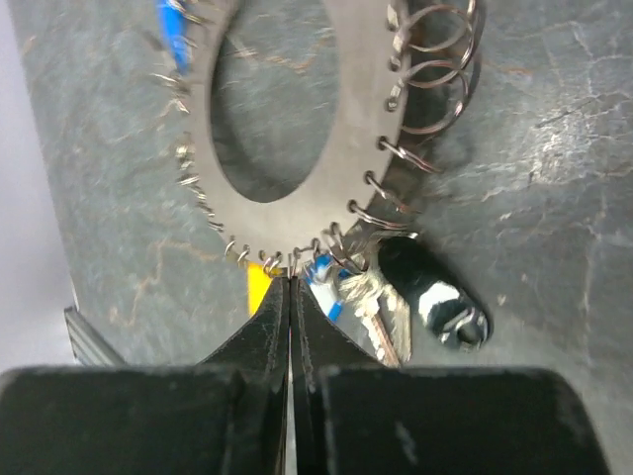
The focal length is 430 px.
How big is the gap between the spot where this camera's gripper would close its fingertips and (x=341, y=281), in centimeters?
3.7

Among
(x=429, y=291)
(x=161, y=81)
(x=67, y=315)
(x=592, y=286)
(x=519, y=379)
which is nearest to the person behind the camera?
(x=519, y=379)

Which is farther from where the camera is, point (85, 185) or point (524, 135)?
point (85, 185)

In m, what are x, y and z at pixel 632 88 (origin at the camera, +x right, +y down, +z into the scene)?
(0.074, -0.035, 0.103)

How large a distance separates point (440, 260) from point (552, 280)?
35 millimetres

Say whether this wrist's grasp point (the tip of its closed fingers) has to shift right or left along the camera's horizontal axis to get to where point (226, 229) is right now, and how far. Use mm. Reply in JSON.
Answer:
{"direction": "left", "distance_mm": 36}

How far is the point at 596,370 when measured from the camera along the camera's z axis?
12.5 centimetres

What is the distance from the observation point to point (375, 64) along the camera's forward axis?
13.3cm

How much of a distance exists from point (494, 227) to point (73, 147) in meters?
0.39

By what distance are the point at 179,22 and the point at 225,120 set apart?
1.99 inches

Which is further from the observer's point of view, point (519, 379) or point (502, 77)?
point (502, 77)

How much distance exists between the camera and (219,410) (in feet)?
0.11

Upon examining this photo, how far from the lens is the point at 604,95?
10.7 cm

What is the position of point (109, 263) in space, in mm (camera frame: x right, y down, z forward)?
(-201, 25, 403)

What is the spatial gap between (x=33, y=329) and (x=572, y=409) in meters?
0.70

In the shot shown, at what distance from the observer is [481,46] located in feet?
0.40

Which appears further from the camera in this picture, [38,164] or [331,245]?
[38,164]

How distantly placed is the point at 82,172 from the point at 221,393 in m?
0.42

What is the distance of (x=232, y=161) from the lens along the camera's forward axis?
0.713ft

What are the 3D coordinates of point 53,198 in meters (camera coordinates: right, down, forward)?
(-0.310, -0.046, 0.485)

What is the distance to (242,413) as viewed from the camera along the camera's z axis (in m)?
0.04

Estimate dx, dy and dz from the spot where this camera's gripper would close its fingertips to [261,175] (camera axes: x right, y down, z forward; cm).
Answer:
(-1.7, -4.8, 5.7)

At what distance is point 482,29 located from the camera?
0.12m

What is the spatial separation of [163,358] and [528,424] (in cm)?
37.6

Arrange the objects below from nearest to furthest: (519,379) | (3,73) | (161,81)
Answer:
(519,379) < (161,81) < (3,73)

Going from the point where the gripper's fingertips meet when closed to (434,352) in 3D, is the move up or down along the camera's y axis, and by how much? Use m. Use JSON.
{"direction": "down", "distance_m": 0.025}

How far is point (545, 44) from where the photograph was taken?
0.369 feet
